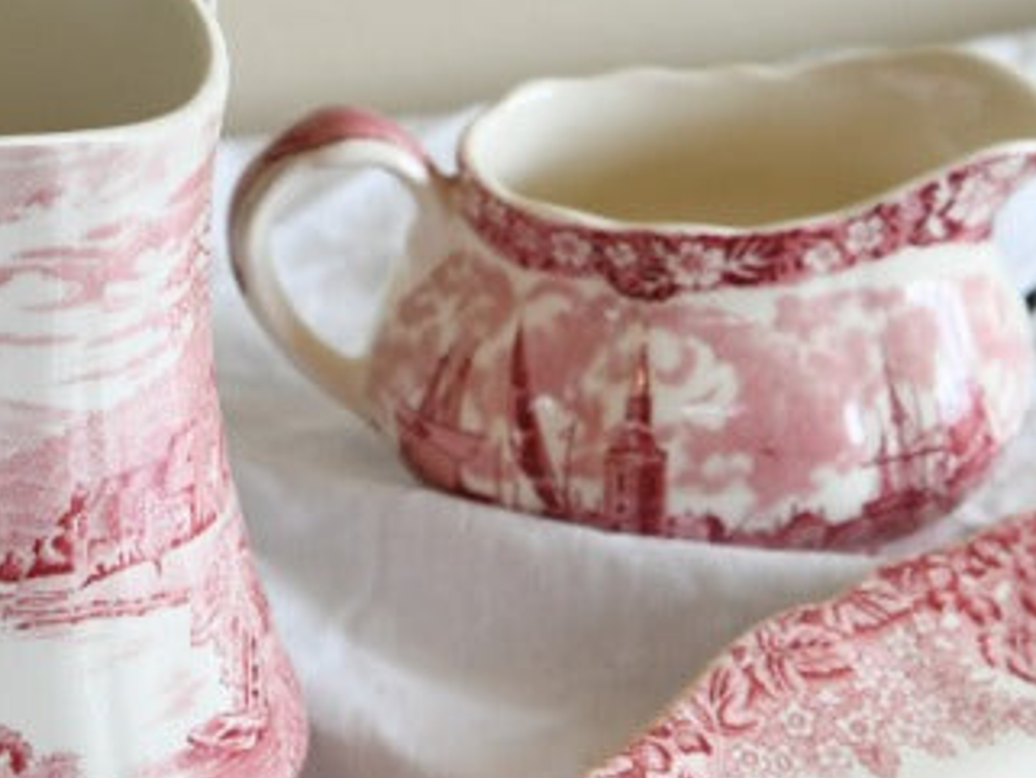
Operator: Based on this photo, what's the distance between the jug handle at column 269, row 211 and the jug rim at column 776, row 75? Round it.
Robot: 9 cm
Operator: Estimate the camera's range to the jug handle at column 269, row 211. Round it.
Robot: 95 cm
Operator: Looking at the jug handle at column 269, row 211, how wide is it? Round it.
Robot: 3 cm
